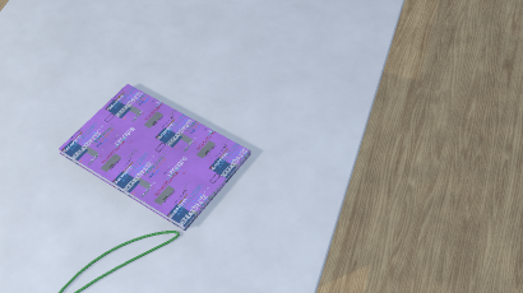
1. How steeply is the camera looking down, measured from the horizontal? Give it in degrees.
52
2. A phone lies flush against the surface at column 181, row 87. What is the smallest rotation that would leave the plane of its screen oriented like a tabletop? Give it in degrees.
0
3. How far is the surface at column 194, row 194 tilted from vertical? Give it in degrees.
90
